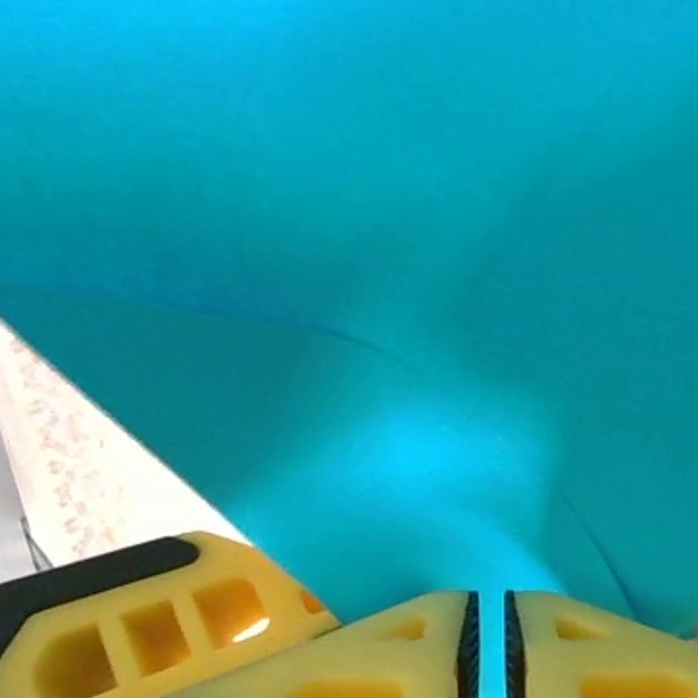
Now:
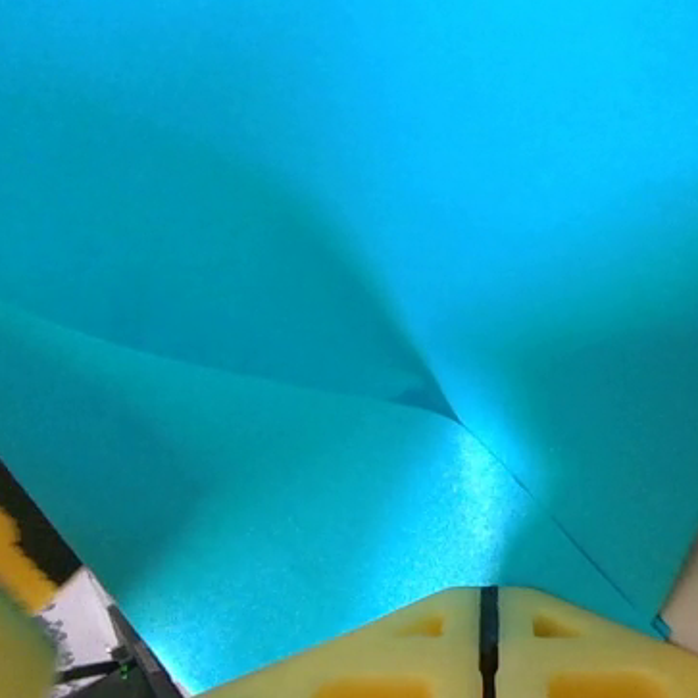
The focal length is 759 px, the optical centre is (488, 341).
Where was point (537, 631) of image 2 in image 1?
on the gripper
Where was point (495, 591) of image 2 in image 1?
on the gripper
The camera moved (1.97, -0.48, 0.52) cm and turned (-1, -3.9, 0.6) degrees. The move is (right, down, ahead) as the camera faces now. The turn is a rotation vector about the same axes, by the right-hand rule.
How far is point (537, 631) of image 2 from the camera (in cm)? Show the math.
In image 1: it moves with the camera, so can't triangulate
Estimated depth: about 7.9 cm
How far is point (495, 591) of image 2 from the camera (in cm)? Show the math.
In image 1: it moves with the camera, so can't triangulate
Estimated depth: about 8.8 cm
